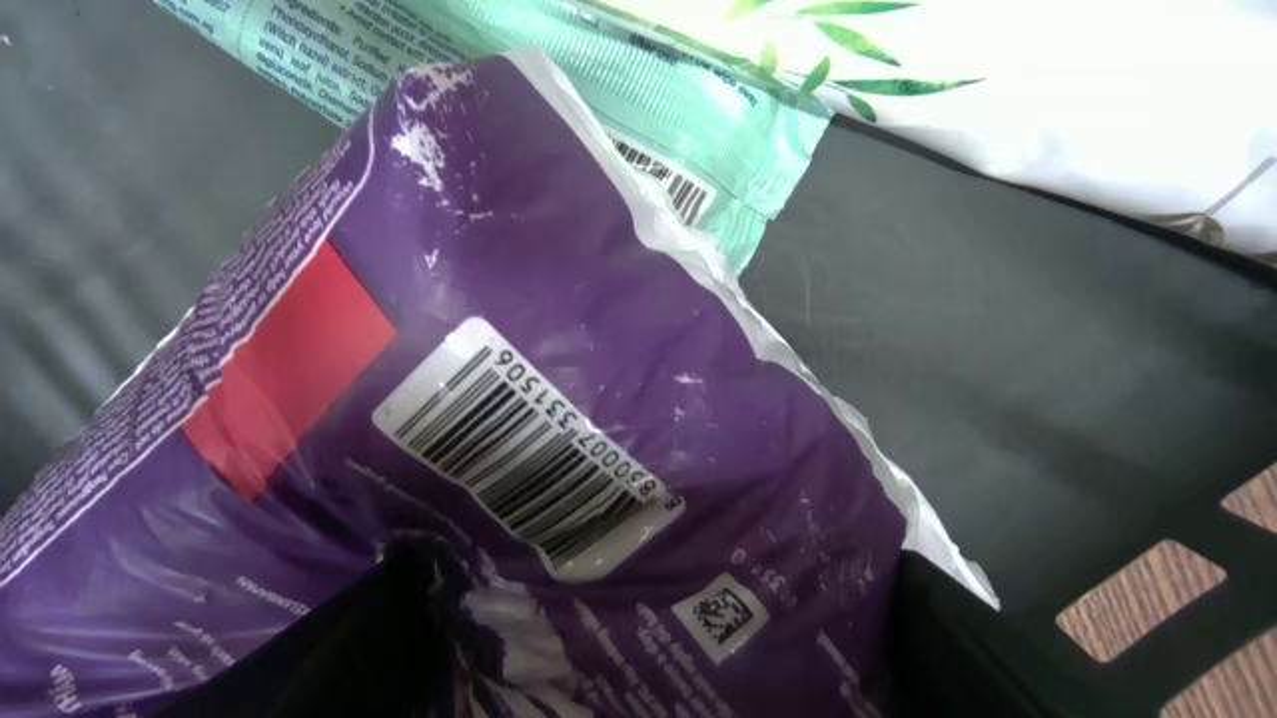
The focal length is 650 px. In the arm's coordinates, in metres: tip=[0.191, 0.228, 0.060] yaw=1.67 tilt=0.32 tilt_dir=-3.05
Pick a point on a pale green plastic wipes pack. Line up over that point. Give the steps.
Pale green plastic wipes pack: pixel (703, 130)
Where the gripper would land: (635, 590)
Offset right in the picture ≈ 0.012 m
Offset up in the picture ≈ 0.074 m
Picture right, in the arm's axes = (cos(yaw), sin(yaw)) = (cos(1.67), sin(1.67)) = (-0.099, 0.995)
Picture up, in the arm's axes = (-sin(yaw), cos(yaw)) = (-0.995, -0.099)
Move = offset right * picture right + offset up * picture up = 0.012 * (-0.099, 0.995) + 0.074 * (-0.995, -0.099) = (-0.075, 0.005) m
Goal = tip + move = (0.191, 0.228) + (-0.075, 0.005) = (0.116, 0.233) m
Length of the move = sqrt((-0.075)^2 + 0.005^2) = 0.075 m
Already lined up (within 0.02 m)? 0.075 >= 0.02, so no
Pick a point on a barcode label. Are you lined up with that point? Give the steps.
Barcode label: pixel (475, 415)
Where the gripper would land: (635, 590)
Offset right in the picture ≈ -0.016 m
Offset up in the picture ≈ 0.032 m
Picture right, in the arm's axes = (cos(yaw), sin(yaw)) = (cos(1.67), sin(1.67)) = (-0.099, 0.995)
Picture up, in the arm's axes = (-sin(yaw), cos(yaw)) = (-0.995, -0.099)
Move = offset right * picture right + offset up * picture up = -0.016 * (-0.099, 0.995) + 0.032 * (-0.995, -0.099) = (-0.030, -0.019) m
Goal = tip + move = (0.191, 0.228) + (-0.030, -0.019) = (0.161, 0.209) m
Length of the move = sqrt((-0.030)^2 + (-0.019)^2) = 0.036 m
Lined up (within 0.02 m)? 0.036 >= 0.02, so no
